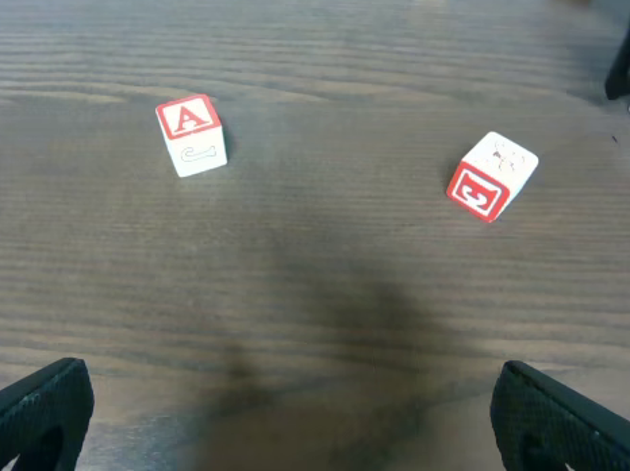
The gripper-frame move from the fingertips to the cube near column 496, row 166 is 10.6 centimetres right, 0.3 centimetres up and 14.2 centimetres forward.
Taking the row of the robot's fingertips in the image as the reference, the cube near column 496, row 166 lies above it.
